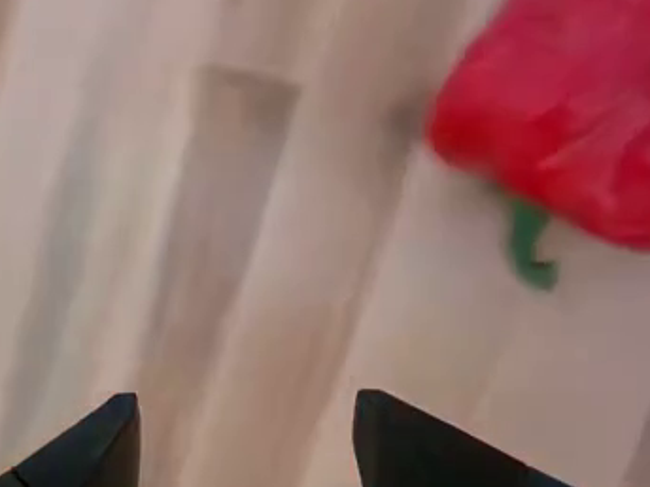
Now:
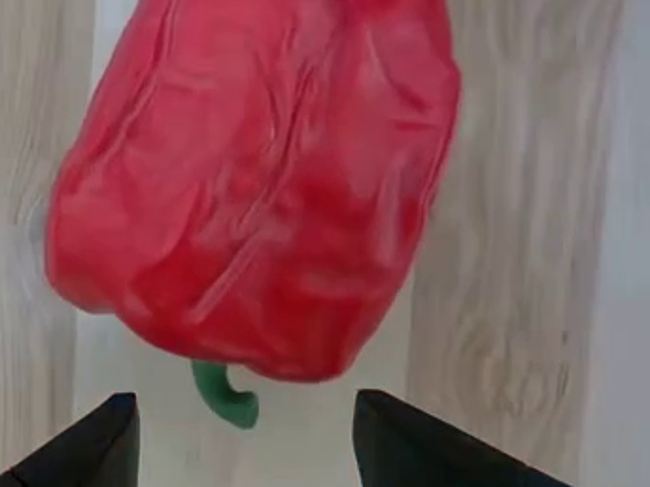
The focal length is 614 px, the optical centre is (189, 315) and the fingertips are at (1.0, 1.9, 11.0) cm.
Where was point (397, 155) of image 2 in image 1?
out of view
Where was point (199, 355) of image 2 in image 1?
[542, 205]
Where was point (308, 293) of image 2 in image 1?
out of view
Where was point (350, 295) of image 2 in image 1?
out of view
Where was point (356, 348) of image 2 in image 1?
out of view
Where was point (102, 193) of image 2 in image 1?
[505, 62]
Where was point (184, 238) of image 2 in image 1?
[563, 102]
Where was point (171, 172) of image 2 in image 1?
[570, 51]
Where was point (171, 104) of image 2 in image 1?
out of view
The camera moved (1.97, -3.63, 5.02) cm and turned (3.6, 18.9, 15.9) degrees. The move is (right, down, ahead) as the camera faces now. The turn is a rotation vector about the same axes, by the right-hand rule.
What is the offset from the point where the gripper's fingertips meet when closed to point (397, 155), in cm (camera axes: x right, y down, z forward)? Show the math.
In image 1: out of view, so can't triangulate
Depth ≈ 9.9 cm
Right of the camera = (x - centre x) · depth / focal length = (397 - 189) · 9.9 / 614 = 3.4 cm
Down from the camera = (y - centre y) · depth / focal length = (155 - 315) · 9.9 / 614 = -2.6 cm
Offset = (right, down, depth) - fingertips = (3.4, -2.6, 9.9) - (1.0, 1.9, 11.0) = (2.4, -4.5, -1.1) cm
Would closing now pinch that exact spot? no
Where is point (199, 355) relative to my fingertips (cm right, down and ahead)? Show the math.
In image 1: (542, 205)
Lens distortion: small
Without the rotation = (542, 205) rotated by (-3.6, -18.9, -15.9) degrees = (276, 199)
Disparity in y = 199 - 355 = -156 px
Pixels from centre = 199 - 315 = -116 px
Depth = (focal length · move down - pixels from centre · move ahead) / disparity = (614 · (-3.63) - (-116) · 5.02) / (-156) = (-2228.82 - (-582.32)) / (-156) = -1646.5 / (-156) = 10.6 cm
Right of the camera = (x - centre x) · depth / focal length = (199 - 189) · 10.6 / 614 = 0.2 cm
Down from the camera = (y - centre y) · depth / focal length = (355 - 315) · 10.6 / 614 = 0.7 cm
Offset = (right, down, depth) - fingertips = (0.2, 0.7, 10.6) - (1.0, 1.9, 11.0) = (-0.8, -1.2, -0.4) cm
Would closing now pinch that exact spot? maybe
